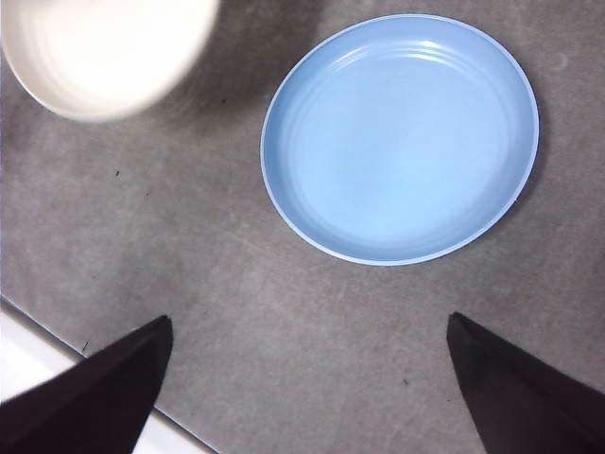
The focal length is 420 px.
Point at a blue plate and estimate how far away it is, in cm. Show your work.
Position in the image: (401, 138)
Endpoints: (261, 139), (538, 139)
Apparent size = 538 - 261 = 277 px
True size ≈ 19.9 cm
Depth = focal length × true size / apparent size = 420 × 19.9 / 277 = 30.2 cm
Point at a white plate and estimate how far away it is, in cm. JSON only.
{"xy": [104, 52], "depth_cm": 35.4}
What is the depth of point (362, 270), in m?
0.32
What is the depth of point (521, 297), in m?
0.28
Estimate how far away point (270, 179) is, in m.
0.34
